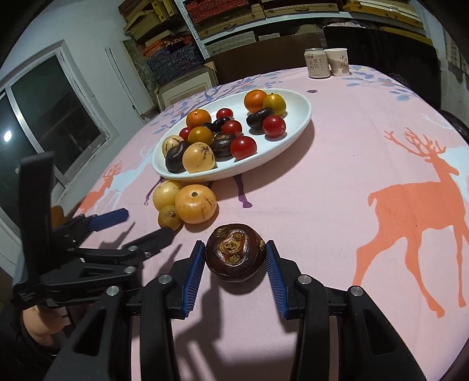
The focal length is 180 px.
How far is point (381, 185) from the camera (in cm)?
13.3
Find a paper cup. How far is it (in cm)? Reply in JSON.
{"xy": [339, 69], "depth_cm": 34.4}
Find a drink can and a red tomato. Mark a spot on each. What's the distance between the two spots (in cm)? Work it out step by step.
Drink can: pixel (315, 57), depth ≈ 33.5 cm
Red tomato: pixel (243, 147), depth ≈ 19.5 cm
Offset across the image ≈ 38.2 cm
Depth offset = 33.5 - 19.5 = 14.0 cm
Total distance = sqrt(offset across the image^2 + depth offset^2) = sqrt(38.2^2 + 14.0^2) = 40.7 cm
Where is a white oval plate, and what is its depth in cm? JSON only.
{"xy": [298, 106], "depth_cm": 23.9}
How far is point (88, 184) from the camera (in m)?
1.015
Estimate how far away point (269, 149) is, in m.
0.167
